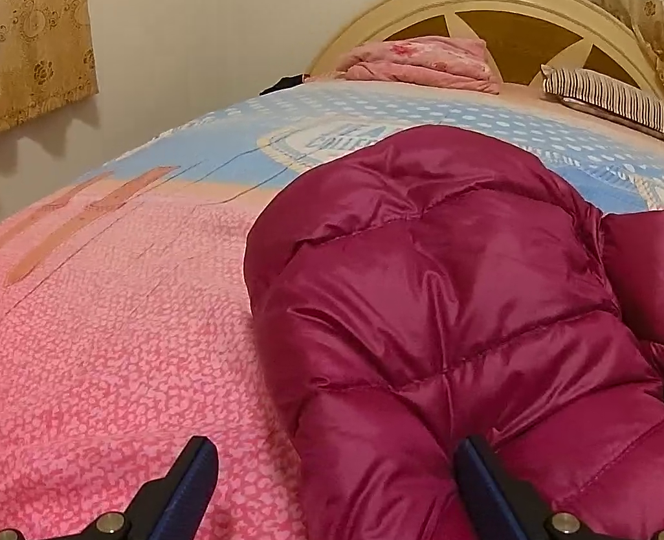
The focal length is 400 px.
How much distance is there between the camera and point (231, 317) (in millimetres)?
230

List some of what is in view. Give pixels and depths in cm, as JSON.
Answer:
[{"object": "striped pillow", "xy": [616, 101], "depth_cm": 111.0}, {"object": "folded pink quilt", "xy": [422, 60], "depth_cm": 123.8}]

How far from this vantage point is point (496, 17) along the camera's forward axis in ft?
4.526

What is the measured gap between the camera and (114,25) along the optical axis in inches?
47.32

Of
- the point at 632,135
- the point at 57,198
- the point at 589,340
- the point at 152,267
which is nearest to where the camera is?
the point at 589,340

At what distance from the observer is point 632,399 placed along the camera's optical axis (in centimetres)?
9.9

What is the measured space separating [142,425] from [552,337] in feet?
0.594

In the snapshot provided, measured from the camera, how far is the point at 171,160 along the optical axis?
537mm

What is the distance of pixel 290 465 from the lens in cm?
15.1

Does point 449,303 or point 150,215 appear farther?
point 150,215

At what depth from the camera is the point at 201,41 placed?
1.710 metres

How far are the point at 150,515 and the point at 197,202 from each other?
35.1 cm

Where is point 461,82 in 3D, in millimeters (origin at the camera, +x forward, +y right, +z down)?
(1204, 430, -652)

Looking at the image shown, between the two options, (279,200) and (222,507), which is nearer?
(222,507)

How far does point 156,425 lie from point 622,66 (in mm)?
1983

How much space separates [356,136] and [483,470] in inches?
22.24

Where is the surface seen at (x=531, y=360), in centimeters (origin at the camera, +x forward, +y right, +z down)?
(11.4, 6.4, 2.7)

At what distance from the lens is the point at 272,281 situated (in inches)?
6.10
